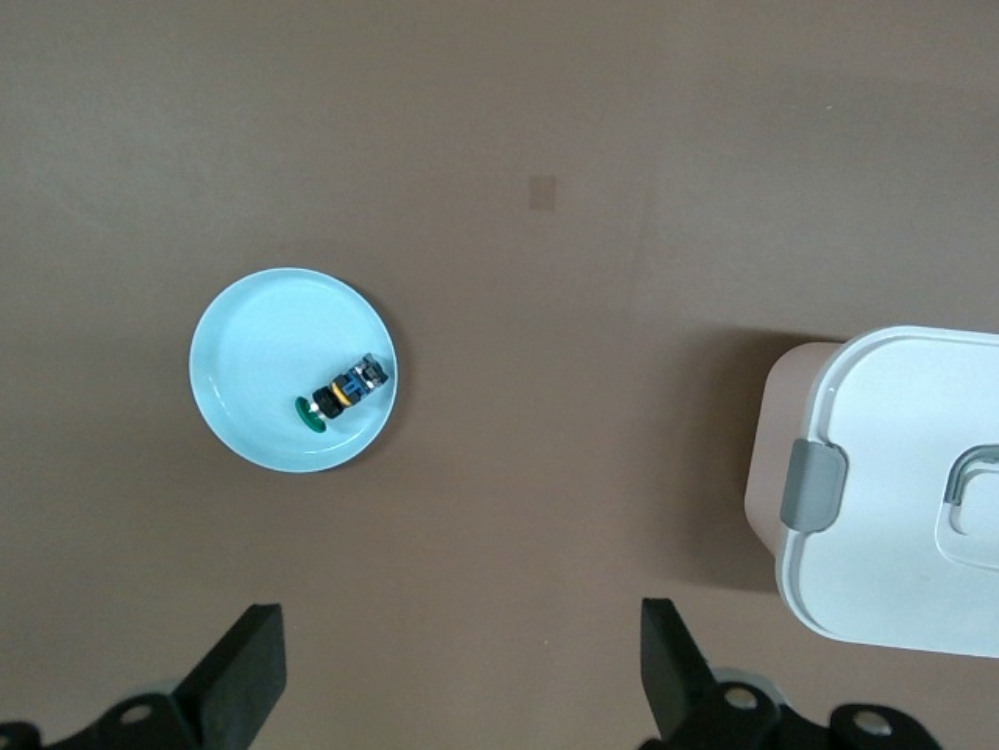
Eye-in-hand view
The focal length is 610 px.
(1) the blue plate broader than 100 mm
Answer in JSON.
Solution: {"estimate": true}
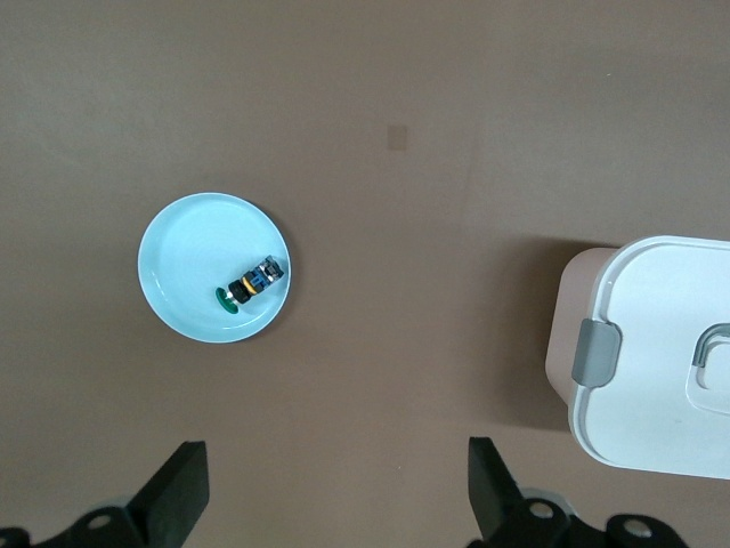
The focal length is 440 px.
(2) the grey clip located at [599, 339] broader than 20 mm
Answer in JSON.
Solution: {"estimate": true}
